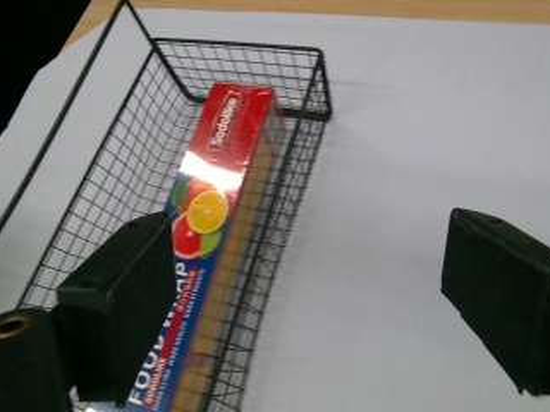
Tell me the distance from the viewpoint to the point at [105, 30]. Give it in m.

Roughly 0.281 m from the viewpoint.

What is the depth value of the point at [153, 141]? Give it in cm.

Somewhere near 36.5 cm.

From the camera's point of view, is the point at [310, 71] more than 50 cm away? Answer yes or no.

no

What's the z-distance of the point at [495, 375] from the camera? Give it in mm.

230 mm, roughly.

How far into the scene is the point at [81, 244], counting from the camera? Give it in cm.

The point at [81, 244] sits about 33.8 cm away.

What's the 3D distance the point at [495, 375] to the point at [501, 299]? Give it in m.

They're about 0.198 m apart.

